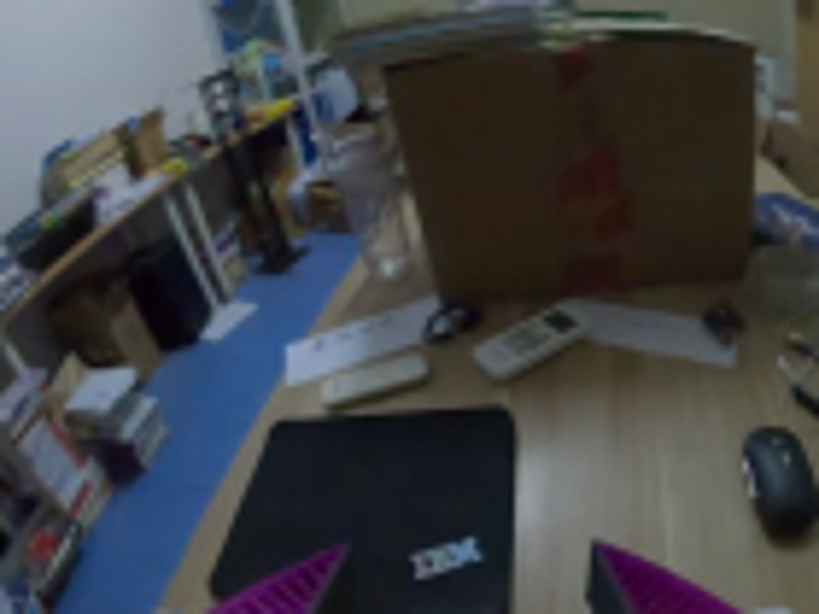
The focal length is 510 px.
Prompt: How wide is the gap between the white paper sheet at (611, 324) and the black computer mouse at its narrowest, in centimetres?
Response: approx. 12.0 centimeters

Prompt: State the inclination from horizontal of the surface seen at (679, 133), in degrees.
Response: approx. 89 deg

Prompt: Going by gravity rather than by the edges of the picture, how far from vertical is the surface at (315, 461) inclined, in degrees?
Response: approx. 87 deg

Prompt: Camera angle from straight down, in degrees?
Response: approx. 59 deg

